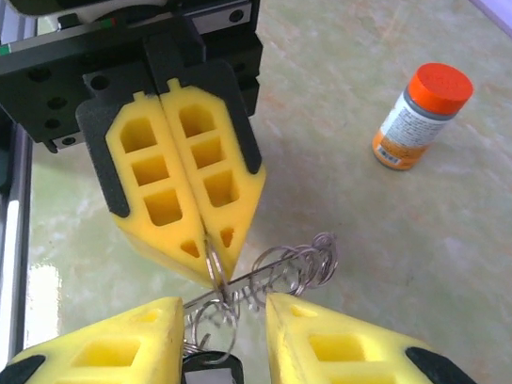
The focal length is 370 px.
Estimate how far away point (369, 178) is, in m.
0.398
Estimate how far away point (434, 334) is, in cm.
30.9
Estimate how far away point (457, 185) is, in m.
0.399
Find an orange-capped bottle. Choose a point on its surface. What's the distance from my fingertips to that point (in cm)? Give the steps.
Where the fingertips would meet: pixel (225, 312), depth ≈ 9.3 cm
Orange-capped bottle: pixel (418, 116), depth ≈ 34.2 cm
Ahead = object depth − fingertip depth = 34.2 − 9.3 = 24.9 cm
Right of the fingertips ≈ 18.6 cm
Down from the fingertips ≈ -8.6 cm
Distance = √(ahead² + right² + down²) = √(24.9² + 18.6² + (-8.6)²) = 32.2 cm
